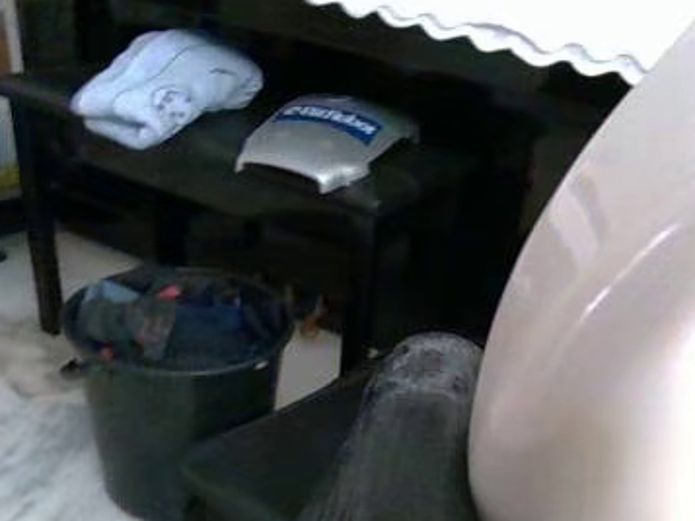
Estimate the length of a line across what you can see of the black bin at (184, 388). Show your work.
Real span ≈ 23.5 cm
Opposite edges: (92, 414), (280, 363)
Span in the image = sqrt((280 - 92)^2 + (414 - 363)^2) = 195 px
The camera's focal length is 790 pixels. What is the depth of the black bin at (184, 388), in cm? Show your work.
Depth = focal length * real span / span in the image = 790 * 23.5 / 195 = 95.2 cm
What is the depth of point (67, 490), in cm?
104.3
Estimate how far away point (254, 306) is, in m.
1.02
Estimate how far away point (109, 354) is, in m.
0.91
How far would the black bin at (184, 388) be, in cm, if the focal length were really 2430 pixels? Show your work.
Depth = focal length * real span / span in the image = 2430 * 23.5 / 195 = 292.8 cm
